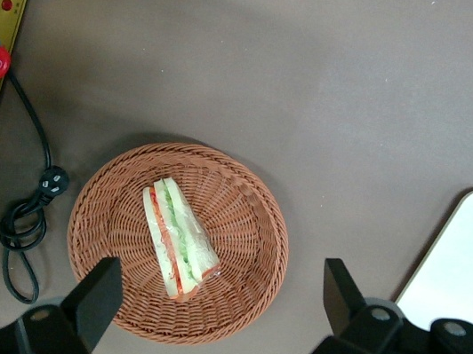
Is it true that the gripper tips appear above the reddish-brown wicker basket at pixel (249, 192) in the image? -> No.
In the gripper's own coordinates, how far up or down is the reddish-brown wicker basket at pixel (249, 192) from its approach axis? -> Move 1.9 inches down.
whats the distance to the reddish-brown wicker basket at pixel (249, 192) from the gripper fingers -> 11.6 inches away.
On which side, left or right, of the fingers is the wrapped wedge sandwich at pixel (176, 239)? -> The answer is left.
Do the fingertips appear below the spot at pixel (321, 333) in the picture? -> No.
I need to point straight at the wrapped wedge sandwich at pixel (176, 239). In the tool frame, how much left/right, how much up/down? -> Go 3.0 inches left and 3.6 inches down.
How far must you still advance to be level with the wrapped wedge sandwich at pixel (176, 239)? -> About 9.2 inches, forward only.
